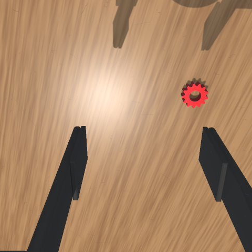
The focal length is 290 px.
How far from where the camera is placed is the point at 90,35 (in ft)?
0.798

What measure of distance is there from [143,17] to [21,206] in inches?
9.62

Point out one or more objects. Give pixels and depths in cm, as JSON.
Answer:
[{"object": "gear", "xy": [194, 100], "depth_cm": 25.9}]

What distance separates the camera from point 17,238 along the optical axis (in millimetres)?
351

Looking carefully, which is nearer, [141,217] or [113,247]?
[141,217]

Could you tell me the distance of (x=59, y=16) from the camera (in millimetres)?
238

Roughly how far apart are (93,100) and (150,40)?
75 mm

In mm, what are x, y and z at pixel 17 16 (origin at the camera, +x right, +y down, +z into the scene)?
(-91, -91, 239)

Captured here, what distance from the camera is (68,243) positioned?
1.156ft

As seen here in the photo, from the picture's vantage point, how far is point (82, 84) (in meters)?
0.263

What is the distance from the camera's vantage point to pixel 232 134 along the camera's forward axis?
10.98 inches

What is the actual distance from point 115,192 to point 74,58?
15.2cm

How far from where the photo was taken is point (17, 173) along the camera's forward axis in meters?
0.309

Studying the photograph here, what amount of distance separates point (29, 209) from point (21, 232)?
0.133ft

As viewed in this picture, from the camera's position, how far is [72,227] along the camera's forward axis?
1.116 feet

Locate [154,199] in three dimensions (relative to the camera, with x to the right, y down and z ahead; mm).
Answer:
(32, 81, 317)

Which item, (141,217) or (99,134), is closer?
(99,134)
